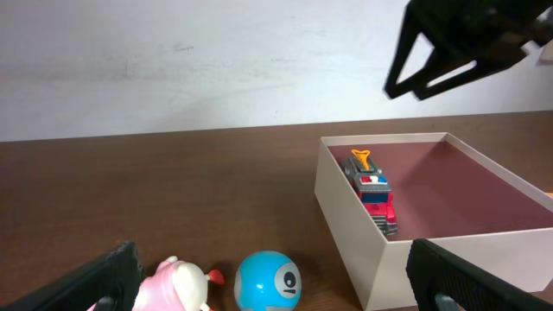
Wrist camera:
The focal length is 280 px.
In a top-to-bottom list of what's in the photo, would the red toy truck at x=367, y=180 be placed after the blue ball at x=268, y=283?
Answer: no
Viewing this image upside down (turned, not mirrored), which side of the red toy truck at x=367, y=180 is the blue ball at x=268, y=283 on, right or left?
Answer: right
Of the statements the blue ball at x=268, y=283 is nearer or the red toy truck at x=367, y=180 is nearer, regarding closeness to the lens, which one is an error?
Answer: the red toy truck is nearer
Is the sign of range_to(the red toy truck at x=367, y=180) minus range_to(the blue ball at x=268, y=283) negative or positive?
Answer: positive
